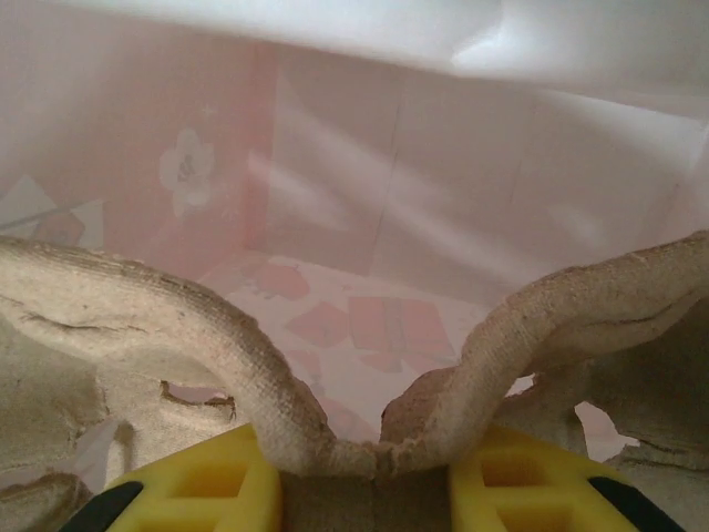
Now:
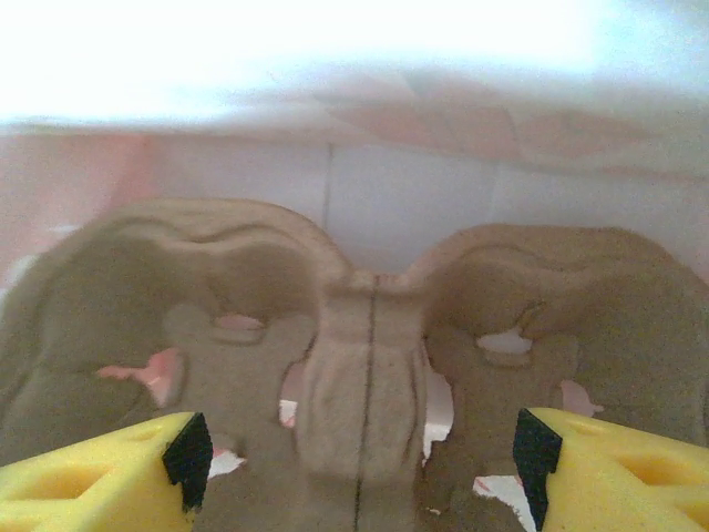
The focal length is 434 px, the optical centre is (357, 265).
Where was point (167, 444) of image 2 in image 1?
on the gripper
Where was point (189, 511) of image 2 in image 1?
on the gripper
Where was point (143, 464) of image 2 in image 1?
on the gripper
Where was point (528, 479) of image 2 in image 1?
on the gripper
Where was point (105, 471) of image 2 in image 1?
on the gripper
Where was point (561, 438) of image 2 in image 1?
on the gripper
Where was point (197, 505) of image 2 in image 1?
on the gripper
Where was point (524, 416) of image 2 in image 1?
on the gripper
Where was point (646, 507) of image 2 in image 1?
on the gripper
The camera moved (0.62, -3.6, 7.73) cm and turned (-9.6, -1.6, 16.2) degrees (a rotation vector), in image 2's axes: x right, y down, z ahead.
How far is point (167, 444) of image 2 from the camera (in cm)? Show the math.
In image 1: it moves with the camera, so can't triangulate
Depth by eye ≈ 7.5 cm
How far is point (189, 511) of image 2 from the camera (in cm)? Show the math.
In image 1: it moves with the camera, so can't triangulate
Depth by eye ≈ 8.4 cm
